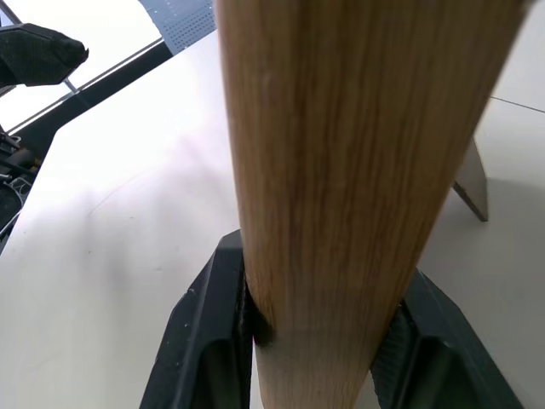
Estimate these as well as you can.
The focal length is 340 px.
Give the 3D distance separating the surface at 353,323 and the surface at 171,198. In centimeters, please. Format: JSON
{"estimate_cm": 22.9}
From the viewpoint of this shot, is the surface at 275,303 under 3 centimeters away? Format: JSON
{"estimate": false}
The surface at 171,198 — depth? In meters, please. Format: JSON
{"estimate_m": 0.270}
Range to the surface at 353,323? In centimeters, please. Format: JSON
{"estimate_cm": 6.3}
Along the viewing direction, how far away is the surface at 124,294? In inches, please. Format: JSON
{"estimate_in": 8.2}
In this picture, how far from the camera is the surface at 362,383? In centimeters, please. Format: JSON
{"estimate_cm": 7.9}
